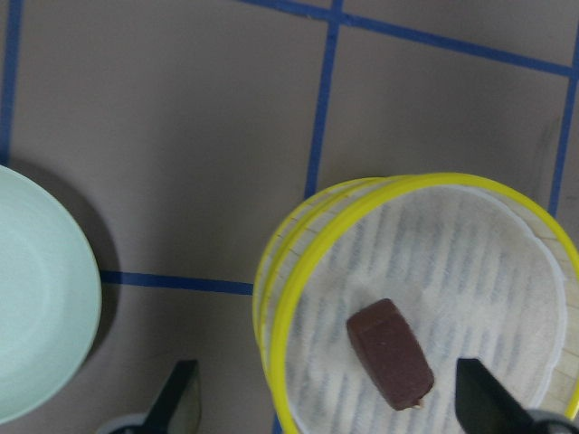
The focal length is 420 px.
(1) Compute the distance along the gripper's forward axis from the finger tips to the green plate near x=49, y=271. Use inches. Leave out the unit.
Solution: 6.6
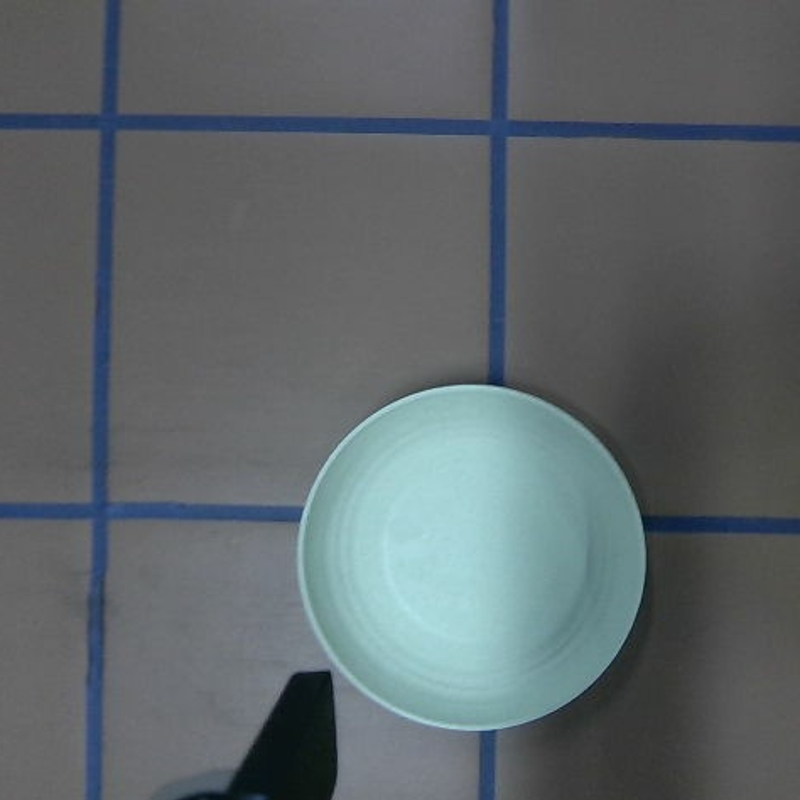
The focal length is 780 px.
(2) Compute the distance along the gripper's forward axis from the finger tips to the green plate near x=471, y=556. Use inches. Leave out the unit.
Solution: 12.9
